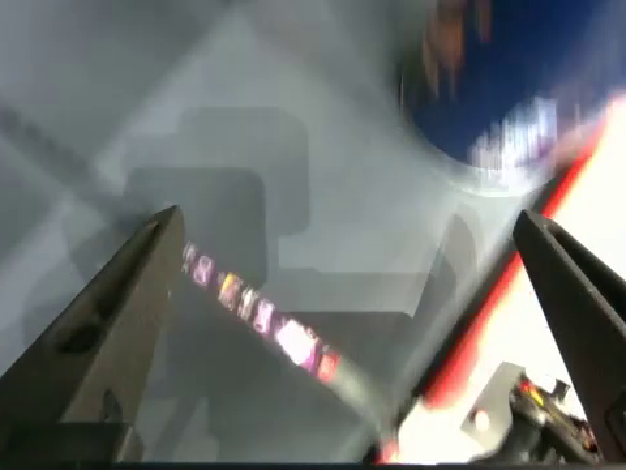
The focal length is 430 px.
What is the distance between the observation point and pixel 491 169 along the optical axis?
0.159 meters

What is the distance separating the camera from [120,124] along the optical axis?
17.0 centimetres

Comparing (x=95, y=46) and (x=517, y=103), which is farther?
(x=95, y=46)

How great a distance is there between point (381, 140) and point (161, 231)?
0.093 meters

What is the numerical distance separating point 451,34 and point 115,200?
129mm

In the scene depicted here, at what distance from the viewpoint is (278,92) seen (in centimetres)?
17.2

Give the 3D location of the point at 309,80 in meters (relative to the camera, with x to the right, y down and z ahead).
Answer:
(-0.001, -0.062, 0.173)

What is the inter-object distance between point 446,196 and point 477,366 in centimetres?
6.2

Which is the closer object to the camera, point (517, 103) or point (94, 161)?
point (517, 103)

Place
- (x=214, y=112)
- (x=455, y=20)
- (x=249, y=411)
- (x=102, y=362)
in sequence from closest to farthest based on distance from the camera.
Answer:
(x=102, y=362) → (x=455, y=20) → (x=249, y=411) → (x=214, y=112)

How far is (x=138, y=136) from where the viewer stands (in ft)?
0.553

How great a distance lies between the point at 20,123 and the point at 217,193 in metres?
0.084

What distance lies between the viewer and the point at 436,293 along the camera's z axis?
0.151 m

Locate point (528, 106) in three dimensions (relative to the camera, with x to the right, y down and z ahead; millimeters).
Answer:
(61, -36, 122)

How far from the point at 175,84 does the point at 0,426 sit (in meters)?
0.141

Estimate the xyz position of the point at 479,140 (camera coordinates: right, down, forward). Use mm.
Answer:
(56, -32, 145)

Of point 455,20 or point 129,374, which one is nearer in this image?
point 129,374

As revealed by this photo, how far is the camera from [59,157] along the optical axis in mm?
167

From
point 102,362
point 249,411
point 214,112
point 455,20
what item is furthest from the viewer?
point 214,112

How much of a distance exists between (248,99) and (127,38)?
0.058 meters

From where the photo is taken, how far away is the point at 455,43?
0.125 metres

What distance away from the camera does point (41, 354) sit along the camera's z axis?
7.5cm

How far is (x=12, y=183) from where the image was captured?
165 millimetres
